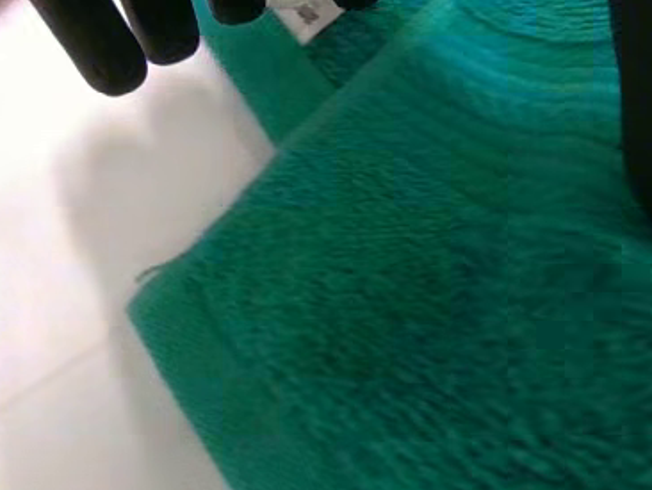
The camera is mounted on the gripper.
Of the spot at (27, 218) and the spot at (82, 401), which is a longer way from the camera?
the spot at (27, 218)
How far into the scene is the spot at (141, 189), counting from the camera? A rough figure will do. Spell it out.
eighteen centimetres
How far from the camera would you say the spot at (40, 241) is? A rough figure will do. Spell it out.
eighteen centimetres
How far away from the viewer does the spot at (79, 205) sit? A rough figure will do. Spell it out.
eighteen centimetres
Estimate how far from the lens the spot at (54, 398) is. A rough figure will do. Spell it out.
sixteen centimetres
